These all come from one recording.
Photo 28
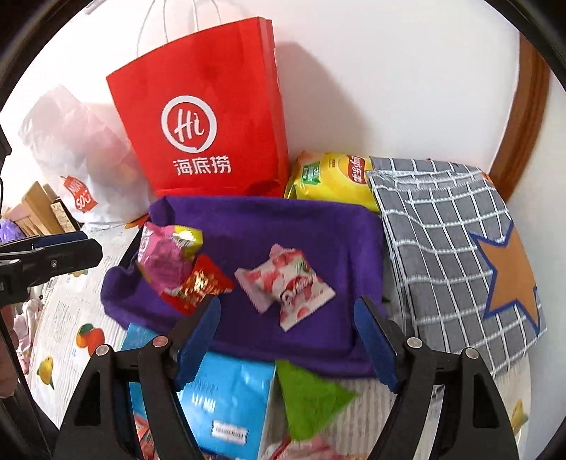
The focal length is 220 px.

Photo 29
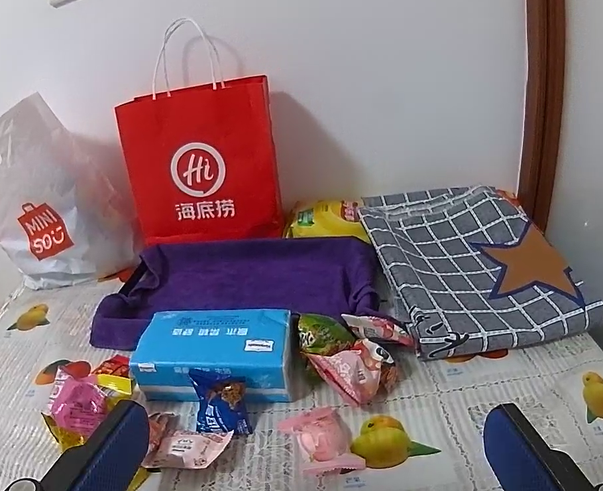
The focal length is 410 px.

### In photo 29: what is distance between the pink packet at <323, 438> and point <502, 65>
Approx. 663 mm.

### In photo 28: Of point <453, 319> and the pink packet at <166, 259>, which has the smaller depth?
Point <453, 319>.

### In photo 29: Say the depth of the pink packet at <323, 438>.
Approx. 303 mm.

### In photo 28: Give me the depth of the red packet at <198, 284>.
Approx. 220 mm.

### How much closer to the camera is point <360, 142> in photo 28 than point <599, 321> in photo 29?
72 mm.

